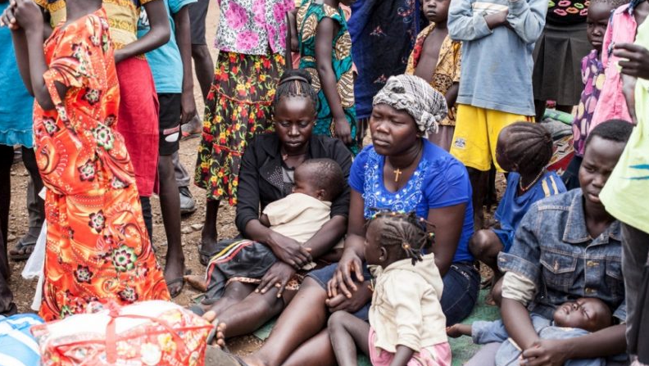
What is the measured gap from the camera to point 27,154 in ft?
14.5

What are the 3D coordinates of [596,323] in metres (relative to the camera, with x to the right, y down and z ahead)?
(1.00, 0.52, 3.10)

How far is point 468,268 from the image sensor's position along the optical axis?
12.5 feet

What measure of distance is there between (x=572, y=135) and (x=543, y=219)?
1656 millimetres

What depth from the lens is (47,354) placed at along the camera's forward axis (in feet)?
8.00

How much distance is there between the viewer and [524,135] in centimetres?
391

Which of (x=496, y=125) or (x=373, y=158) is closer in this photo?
(x=373, y=158)

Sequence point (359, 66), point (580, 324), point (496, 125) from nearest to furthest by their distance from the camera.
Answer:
point (580, 324) < point (496, 125) < point (359, 66)

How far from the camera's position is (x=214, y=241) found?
187 inches

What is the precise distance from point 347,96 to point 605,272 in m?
2.05

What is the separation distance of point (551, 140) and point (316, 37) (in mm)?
1425

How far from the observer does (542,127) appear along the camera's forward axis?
13.2ft

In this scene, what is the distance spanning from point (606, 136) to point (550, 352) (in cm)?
81

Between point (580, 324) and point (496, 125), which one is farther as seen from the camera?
point (496, 125)

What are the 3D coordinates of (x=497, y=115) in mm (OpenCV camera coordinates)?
(954, -370, 4625)

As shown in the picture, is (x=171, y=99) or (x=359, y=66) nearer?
(x=171, y=99)

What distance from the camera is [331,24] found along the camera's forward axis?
463 centimetres

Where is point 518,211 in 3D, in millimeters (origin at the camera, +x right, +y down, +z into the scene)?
(899, 133, 3897)

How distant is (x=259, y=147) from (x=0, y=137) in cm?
133

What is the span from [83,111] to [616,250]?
6.89 ft

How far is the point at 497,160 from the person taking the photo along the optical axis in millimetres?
3998

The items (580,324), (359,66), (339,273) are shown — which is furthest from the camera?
(359,66)

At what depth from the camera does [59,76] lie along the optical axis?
3.15m
